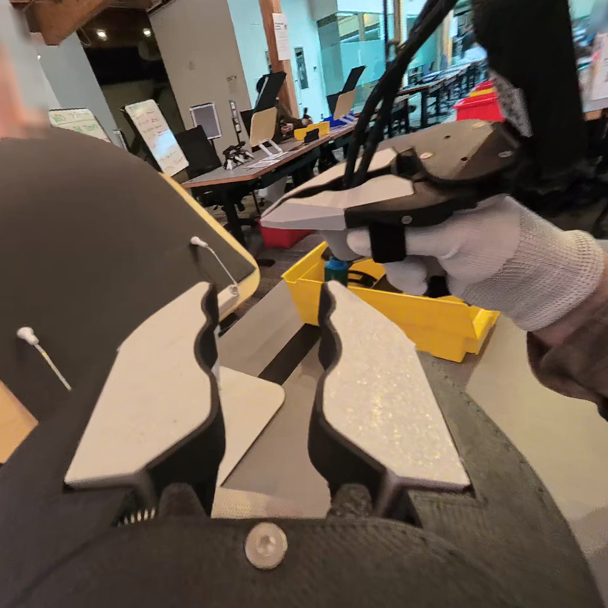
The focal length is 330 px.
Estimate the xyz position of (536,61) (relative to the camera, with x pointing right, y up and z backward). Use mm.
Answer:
(104, 110, -170)

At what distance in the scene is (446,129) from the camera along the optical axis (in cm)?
23.6

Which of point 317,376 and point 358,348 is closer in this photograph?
point 358,348

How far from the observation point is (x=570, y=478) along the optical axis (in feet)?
1.082

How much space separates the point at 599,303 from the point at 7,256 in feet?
1.593

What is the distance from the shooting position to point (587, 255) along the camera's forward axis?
223mm

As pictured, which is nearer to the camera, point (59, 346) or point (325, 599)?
point (325, 599)

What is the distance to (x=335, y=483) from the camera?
0.247ft

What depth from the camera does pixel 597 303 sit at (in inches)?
9.02

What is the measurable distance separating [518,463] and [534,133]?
19.3 cm

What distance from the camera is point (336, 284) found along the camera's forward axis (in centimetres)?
12.4

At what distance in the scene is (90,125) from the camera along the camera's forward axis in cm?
124.5

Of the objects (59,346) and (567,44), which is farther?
(59,346)

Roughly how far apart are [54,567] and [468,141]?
25.8 cm

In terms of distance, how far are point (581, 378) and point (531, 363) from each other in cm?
3.7

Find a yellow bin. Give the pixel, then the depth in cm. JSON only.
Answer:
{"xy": [426, 320], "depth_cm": 45.2}

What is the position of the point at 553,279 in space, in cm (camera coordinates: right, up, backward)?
(15.2, 1.4, -22.7)

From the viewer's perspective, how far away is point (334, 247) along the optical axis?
0.250 meters
